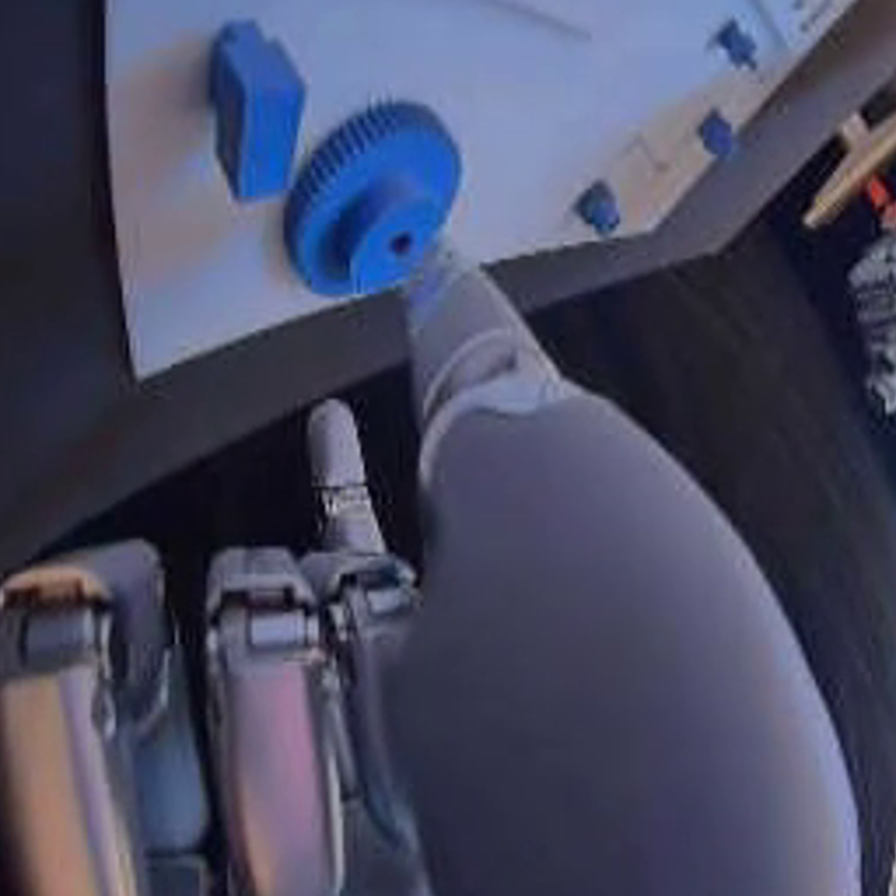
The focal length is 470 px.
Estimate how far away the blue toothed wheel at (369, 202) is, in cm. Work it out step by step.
Physical size ≈ 5.4 cm
Endpoints: (318, 288), (425, 110)
Size in pixels = √((425 − 318)² + (288 − 110)²) = 208 px
Distance from the camera = focal length × physical size / size in pixels = 470 × 5.4 / 208 = 12.2 cm
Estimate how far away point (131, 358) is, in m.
0.13
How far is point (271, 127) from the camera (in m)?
0.07
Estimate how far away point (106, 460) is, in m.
0.16
